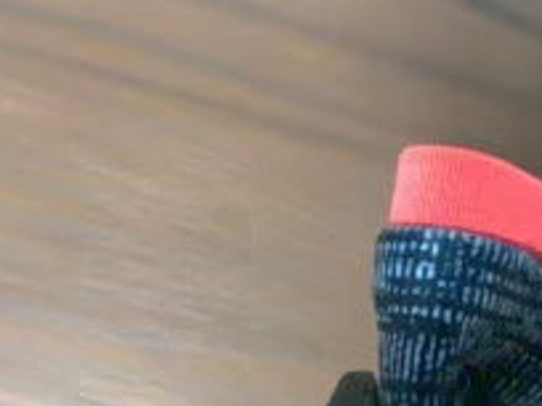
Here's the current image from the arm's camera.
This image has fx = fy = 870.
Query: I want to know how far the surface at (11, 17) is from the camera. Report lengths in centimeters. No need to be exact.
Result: Around 25 cm.
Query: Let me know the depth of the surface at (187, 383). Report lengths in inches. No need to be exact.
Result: Around 9 in.
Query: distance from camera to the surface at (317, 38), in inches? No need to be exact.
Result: Around 10 in.
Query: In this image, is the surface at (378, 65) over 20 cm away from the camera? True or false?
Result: True.
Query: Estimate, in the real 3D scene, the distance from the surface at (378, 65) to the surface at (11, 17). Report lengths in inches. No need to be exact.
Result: Around 4 in.
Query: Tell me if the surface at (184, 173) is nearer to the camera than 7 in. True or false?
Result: False.
